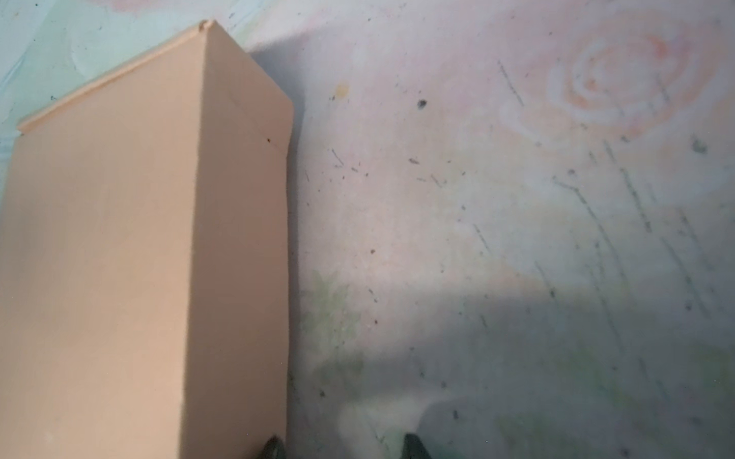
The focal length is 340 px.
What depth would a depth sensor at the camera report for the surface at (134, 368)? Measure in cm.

The distance between the lens and the surface at (134, 368) is 7.9 cm.

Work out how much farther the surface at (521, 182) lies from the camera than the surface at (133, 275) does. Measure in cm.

The depth gap between the surface at (133, 275) and the farther surface at (521, 182) is 2.2 cm.

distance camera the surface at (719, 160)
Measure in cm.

The camera sees the surface at (719, 160) at a depth of 9.9 cm.

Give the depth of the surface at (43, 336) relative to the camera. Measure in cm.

The estimated depth of the surface at (43, 336) from the camera is 9.5 cm.

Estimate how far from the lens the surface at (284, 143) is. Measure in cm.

The range from the camera to the surface at (284, 143) is 12.6 cm.

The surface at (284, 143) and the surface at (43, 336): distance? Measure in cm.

A straight line from the surface at (284, 143) to the surface at (43, 336) would be 9.6 cm long.

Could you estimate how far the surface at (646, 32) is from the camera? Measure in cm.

The surface at (646, 32) is at a depth of 11.4 cm.

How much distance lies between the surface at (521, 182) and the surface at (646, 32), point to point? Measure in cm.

The actual distance between the surface at (521, 182) and the surface at (646, 32) is close to 5.4 cm.

